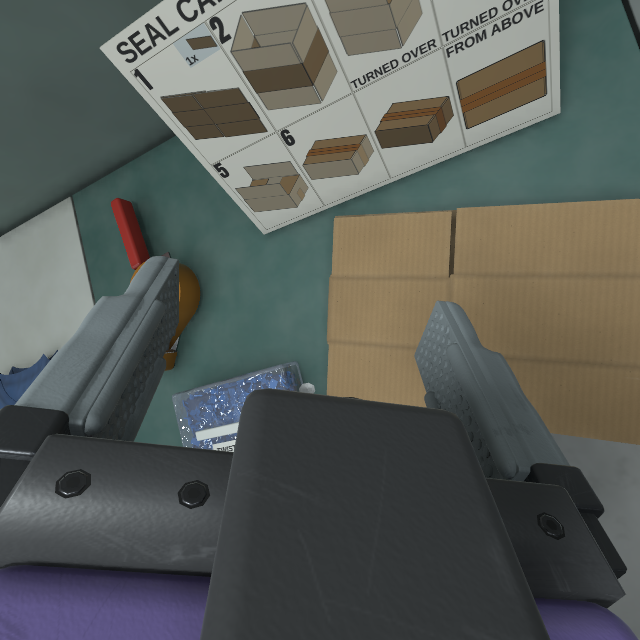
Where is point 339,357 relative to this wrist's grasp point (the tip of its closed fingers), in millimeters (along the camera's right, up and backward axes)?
(33, -58, -438)

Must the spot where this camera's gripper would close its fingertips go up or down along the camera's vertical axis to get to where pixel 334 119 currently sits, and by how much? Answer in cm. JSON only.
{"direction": "up", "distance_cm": 23.5}

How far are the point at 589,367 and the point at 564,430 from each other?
0.261ft

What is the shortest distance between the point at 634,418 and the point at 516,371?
0.128 metres

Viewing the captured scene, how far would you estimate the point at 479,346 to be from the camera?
0.133 m

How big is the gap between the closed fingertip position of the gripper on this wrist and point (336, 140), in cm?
41.7

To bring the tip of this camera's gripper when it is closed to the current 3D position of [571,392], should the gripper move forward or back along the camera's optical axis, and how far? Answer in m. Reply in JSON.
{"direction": "forward", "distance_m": 0.324}

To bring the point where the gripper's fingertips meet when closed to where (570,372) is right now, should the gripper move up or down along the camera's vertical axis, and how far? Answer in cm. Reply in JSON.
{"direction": "down", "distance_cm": 6.5}

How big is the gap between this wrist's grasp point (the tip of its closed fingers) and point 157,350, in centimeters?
5.5

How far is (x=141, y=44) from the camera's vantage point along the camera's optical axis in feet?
1.364

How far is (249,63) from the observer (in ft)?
1.424

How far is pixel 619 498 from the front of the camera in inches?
45.11

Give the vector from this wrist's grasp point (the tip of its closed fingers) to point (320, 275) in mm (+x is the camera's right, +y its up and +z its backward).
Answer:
(6, 63, -457)

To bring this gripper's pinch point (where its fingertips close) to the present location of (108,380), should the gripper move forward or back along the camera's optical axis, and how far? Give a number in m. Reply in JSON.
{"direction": "back", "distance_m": 0.065}

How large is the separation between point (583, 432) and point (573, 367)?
0.076 metres

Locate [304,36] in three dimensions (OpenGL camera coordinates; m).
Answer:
(-0.016, 0.285, -0.414)

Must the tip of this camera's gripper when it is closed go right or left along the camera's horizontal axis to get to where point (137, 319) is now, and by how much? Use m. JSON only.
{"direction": "left", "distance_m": 0.045}

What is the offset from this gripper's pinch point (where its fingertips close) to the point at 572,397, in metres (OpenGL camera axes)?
(0.301, -0.094, -0.324)

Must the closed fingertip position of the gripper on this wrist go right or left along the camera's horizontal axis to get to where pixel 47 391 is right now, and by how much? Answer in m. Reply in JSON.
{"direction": "left", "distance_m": 0.052}

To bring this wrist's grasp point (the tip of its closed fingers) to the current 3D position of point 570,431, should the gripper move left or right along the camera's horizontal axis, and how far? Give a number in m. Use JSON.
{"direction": "right", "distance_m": 0.299}
